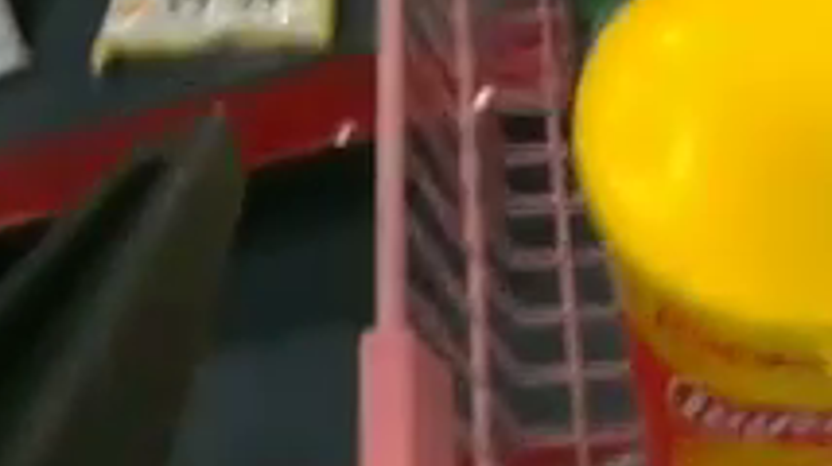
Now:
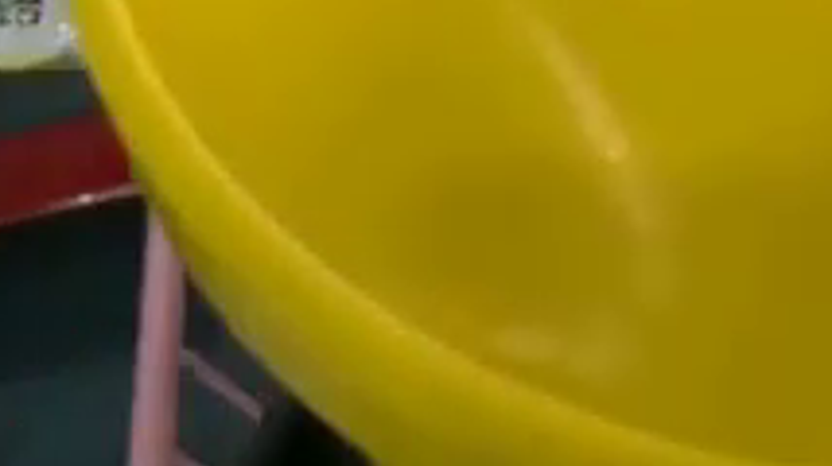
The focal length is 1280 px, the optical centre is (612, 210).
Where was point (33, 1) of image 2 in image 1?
out of view
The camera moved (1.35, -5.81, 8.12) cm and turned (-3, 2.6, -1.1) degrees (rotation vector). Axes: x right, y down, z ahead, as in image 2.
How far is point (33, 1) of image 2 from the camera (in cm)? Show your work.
In image 1: out of view, so can't triangulate
Estimated depth ≈ 54.5 cm
